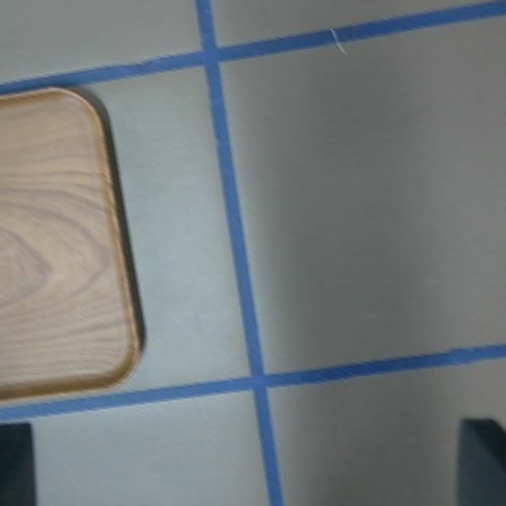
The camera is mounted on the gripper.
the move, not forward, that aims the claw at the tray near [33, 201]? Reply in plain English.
To face the tray near [33, 201] head-on, the hand should translate 12.7 cm left and 0.9 cm up.
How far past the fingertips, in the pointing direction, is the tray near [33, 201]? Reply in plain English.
Depth-wise, along the approach, the tray near [33, 201] lies in front of the fingers by 34.7 cm.
